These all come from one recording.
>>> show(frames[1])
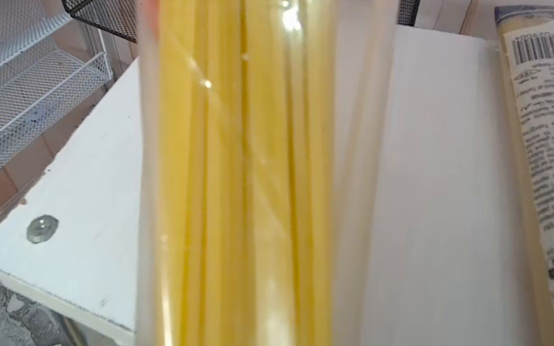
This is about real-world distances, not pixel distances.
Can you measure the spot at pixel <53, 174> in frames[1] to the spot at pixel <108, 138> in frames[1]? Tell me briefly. That's roughly 1 inch.
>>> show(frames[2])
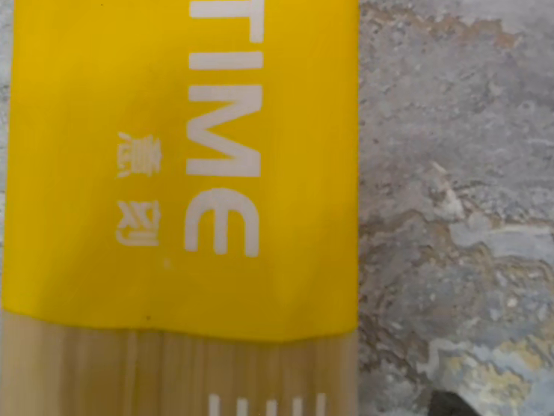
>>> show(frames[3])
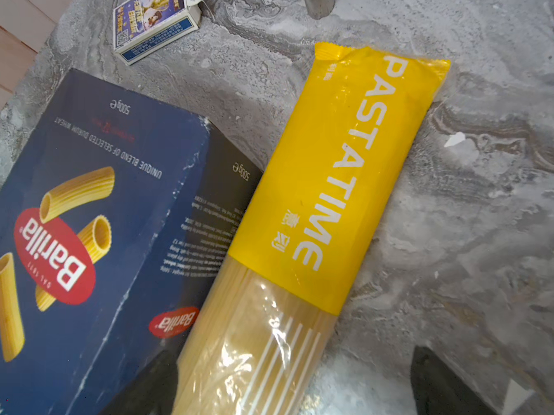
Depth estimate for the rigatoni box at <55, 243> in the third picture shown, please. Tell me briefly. 6 inches from the camera.
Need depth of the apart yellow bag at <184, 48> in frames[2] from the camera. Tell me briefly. I'd say 4 inches.
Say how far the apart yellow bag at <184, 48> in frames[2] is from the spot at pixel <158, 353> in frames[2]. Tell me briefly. Just about 2 inches.
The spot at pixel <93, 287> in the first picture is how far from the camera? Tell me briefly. About 6 inches from the camera.
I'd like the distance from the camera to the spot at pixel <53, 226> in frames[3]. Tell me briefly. Somewhere near 7 inches.
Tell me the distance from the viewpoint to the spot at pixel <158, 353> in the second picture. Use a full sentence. The spot at pixel <158, 353> in the second picture sits about 4 inches away.
